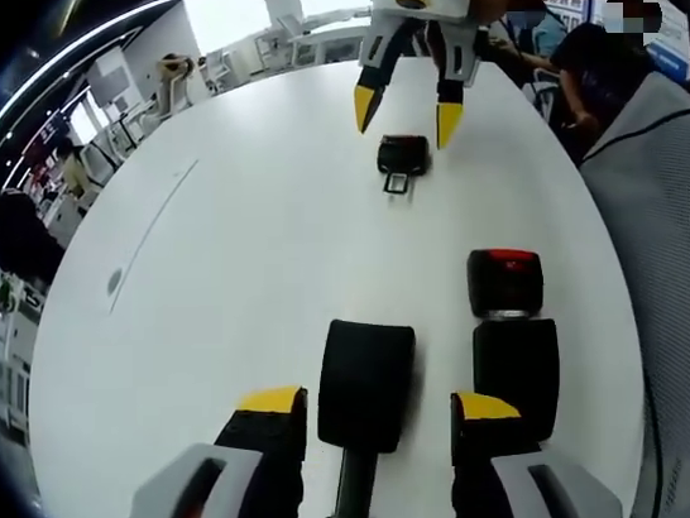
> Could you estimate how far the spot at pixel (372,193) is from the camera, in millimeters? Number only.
254
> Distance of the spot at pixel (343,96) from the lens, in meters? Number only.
0.413
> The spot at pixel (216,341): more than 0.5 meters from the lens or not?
No.
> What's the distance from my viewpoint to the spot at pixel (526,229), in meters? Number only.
0.197
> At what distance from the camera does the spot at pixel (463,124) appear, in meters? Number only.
0.301
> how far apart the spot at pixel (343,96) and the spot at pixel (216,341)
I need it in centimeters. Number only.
42.4
